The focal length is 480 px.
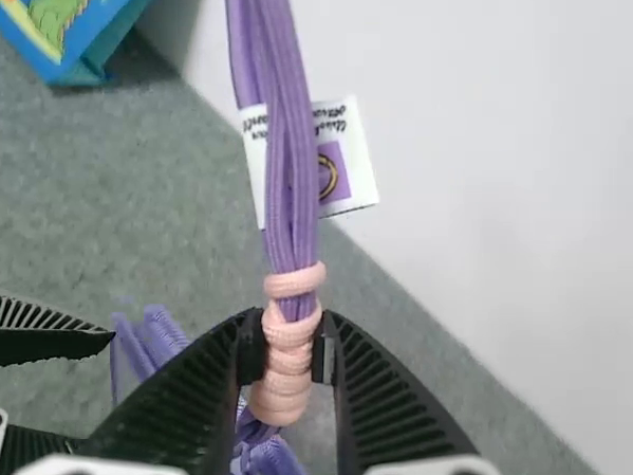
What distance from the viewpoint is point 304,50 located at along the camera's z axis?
51.1 centimetres

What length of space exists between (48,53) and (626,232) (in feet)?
1.99

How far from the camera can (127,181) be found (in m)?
0.50

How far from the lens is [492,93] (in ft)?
1.37

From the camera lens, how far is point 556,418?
51.6cm

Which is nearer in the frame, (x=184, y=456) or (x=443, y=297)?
(x=184, y=456)

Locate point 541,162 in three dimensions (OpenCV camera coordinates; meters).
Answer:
(0.197, -0.066, 0.416)

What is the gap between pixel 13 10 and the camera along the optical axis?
1.808 feet

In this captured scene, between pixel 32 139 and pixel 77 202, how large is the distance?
0.09 m

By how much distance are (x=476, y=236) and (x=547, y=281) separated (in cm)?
7.9

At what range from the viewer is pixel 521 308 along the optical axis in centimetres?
48.7

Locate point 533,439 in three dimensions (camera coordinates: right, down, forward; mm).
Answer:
(229, 213, 503)

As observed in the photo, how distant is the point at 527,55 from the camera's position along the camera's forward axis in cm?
38.9

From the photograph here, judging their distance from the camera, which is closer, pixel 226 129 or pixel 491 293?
pixel 491 293

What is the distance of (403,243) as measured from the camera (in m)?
0.54

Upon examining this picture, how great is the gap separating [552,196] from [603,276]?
86mm
